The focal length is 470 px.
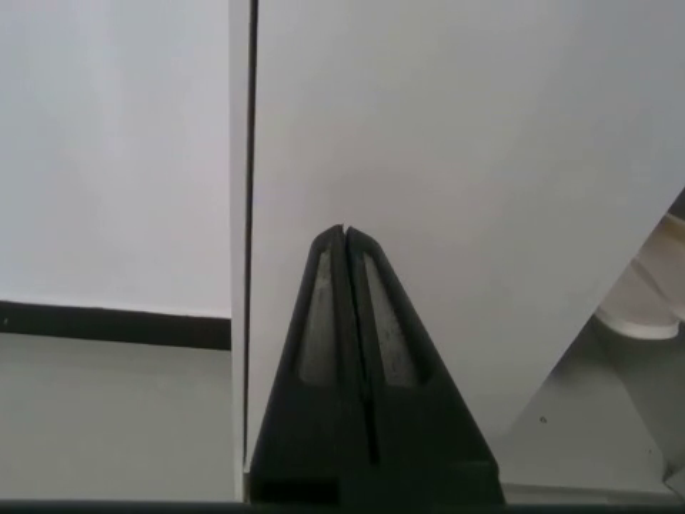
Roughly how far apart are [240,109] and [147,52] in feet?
1.01

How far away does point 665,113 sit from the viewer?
22.5 centimetres

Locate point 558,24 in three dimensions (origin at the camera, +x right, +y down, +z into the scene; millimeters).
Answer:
(86, -93, 195)

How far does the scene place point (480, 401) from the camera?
376mm

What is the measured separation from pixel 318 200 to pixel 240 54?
7.9 centimetres

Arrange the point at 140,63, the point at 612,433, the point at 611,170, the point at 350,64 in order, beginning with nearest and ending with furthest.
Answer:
the point at 350,64 < the point at 611,170 < the point at 140,63 < the point at 612,433

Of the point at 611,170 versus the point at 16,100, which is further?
the point at 16,100

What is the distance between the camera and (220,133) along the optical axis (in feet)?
1.61

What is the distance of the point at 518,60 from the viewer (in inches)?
7.97

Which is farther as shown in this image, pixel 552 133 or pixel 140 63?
pixel 140 63

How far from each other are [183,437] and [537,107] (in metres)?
0.57

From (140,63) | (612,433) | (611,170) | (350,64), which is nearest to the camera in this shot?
(350,64)

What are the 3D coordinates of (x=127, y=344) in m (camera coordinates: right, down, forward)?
(-0.325, 0.132, 0.681)

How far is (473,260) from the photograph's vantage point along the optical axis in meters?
0.27

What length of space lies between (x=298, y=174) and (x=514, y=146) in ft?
0.34

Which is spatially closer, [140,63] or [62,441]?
[140,63]

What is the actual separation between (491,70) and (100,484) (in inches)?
23.80

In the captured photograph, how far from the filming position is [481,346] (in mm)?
328

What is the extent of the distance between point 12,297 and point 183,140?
0.37 metres

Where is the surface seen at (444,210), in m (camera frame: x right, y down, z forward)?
(0.052, -0.024, 0.249)

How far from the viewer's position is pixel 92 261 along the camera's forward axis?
593 mm

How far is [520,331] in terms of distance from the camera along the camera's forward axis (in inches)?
12.62

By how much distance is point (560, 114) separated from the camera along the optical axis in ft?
0.72
